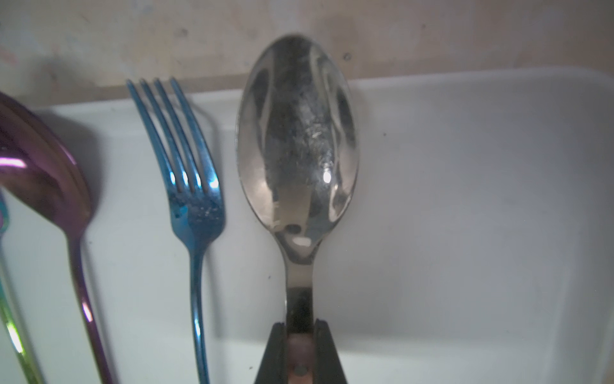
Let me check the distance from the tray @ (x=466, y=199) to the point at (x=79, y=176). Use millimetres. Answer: 150 mm
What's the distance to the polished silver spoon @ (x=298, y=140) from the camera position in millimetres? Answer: 71 mm
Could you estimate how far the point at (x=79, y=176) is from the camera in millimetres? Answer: 84 mm
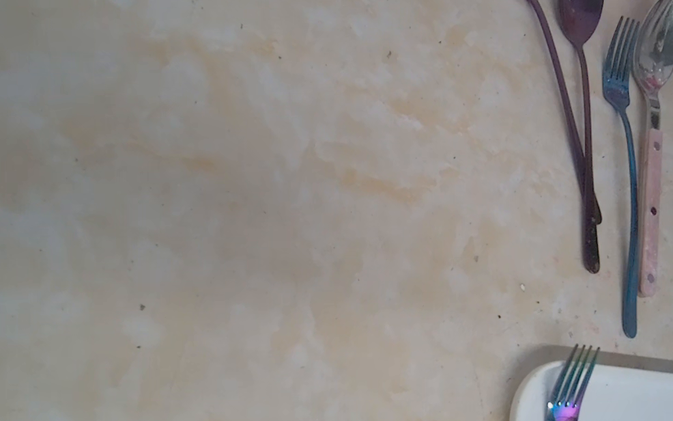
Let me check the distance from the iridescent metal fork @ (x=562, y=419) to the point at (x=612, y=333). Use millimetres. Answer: 70 mm
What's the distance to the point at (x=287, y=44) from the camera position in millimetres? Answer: 262 mm
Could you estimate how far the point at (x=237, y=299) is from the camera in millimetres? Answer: 223 mm
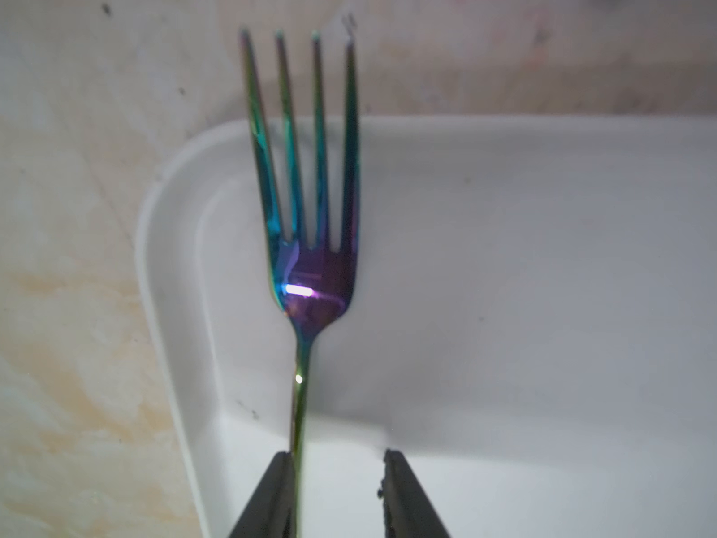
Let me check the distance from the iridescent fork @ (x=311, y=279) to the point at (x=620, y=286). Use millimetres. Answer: 71 mm
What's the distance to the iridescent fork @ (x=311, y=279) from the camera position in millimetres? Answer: 74 mm
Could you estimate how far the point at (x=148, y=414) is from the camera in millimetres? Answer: 101 mm
